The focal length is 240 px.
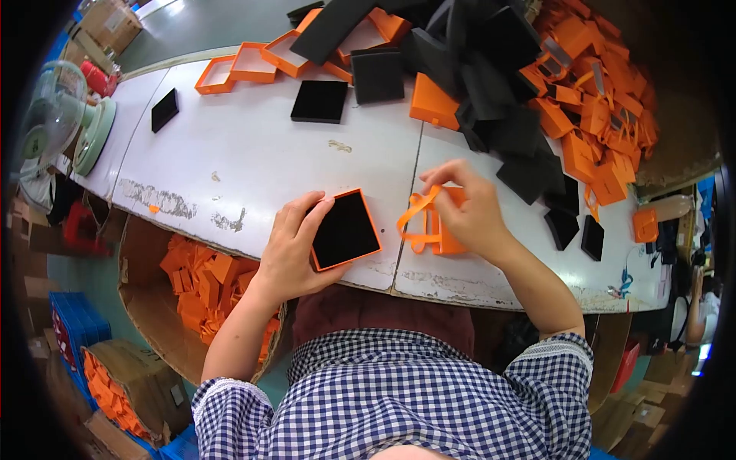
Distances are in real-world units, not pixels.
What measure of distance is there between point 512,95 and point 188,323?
115.5 centimetres

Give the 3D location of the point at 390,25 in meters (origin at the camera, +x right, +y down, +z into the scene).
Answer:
(0.038, -0.356, 0.312)

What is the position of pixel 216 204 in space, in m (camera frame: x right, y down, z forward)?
(-0.250, -0.031, 0.327)

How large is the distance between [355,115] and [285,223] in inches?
8.33

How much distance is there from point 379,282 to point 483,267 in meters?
0.17

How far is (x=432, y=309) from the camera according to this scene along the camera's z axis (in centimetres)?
41.1

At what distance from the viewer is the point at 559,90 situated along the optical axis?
0.31 m

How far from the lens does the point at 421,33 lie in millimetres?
255

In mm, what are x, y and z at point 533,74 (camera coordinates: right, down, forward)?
(349, -317, 335)

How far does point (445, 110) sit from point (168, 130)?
0.55 meters

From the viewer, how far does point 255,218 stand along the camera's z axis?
0.33 metres

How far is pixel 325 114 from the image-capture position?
38.4 cm

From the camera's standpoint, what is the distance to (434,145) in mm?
366

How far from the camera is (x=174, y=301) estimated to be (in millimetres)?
760

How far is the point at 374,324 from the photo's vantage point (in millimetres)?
368

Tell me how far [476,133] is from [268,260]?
0.35 meters

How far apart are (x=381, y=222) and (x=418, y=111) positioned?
192 mm

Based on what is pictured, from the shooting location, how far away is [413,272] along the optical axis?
1.091 ft
